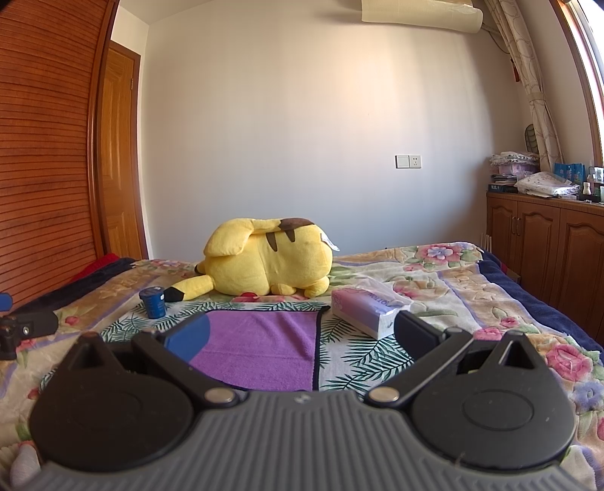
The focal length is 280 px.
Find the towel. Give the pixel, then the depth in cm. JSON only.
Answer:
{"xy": [261, 348], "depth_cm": 47.3}

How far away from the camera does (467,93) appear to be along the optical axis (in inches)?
57.23

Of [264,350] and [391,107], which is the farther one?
[391,107]

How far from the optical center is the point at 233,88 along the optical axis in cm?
163.4

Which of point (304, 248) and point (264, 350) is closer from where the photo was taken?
point (264, 350)

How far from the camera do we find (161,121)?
1.723m

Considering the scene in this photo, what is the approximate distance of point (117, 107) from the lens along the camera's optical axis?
147.2 centimetres

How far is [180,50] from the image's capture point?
1.583 metres

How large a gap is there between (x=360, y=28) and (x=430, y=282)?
1738 millimetres

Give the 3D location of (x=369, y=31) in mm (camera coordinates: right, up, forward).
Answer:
(447, 1478, 1443)

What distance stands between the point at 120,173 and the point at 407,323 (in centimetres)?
206.3

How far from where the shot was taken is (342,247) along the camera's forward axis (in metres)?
1.802

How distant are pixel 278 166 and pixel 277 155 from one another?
6.9 centimetres

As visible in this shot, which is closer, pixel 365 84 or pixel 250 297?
pixel 250 297

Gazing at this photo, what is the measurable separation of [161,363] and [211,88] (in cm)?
204.0

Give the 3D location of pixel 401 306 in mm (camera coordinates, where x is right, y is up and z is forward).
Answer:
(183, -109, 495)

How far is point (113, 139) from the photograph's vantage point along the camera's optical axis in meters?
1.487

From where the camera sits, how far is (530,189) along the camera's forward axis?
1101 mm
